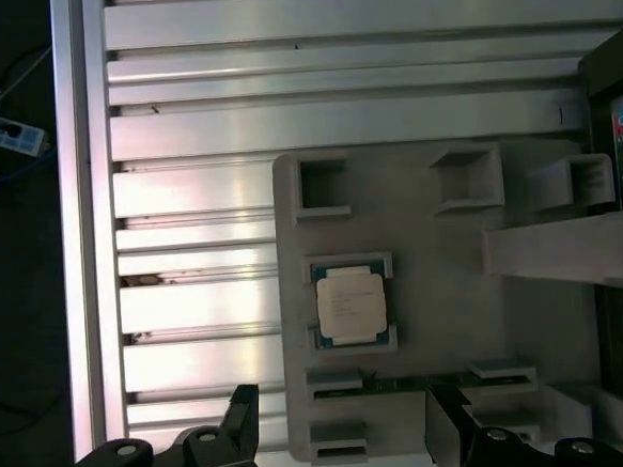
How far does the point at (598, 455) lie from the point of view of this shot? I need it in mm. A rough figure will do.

96 millimetres

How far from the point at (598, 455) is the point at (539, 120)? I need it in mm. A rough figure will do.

260 millimetres

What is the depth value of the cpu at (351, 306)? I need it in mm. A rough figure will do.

270 millimetres

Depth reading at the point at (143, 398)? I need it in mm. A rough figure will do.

288 millimetres

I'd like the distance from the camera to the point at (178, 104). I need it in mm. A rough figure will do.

298 millimetres

